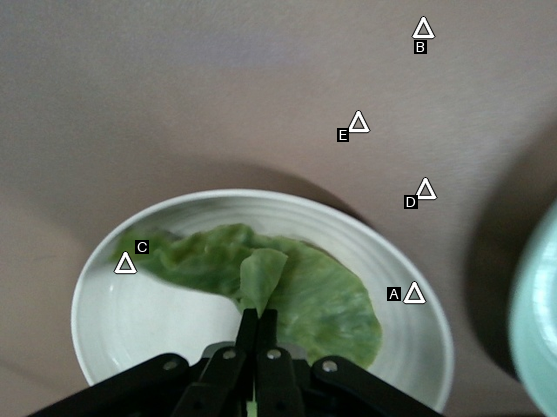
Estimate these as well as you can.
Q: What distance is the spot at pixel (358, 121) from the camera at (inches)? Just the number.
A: 5.9
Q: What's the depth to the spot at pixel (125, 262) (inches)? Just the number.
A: 6.6
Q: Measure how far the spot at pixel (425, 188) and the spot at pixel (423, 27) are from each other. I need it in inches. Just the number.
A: 2.7
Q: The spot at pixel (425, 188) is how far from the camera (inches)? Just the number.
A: 6.2
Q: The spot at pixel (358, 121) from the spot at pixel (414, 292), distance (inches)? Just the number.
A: 3.3
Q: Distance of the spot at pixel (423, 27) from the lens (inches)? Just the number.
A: 5.3
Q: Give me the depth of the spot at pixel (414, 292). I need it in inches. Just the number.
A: 6.2
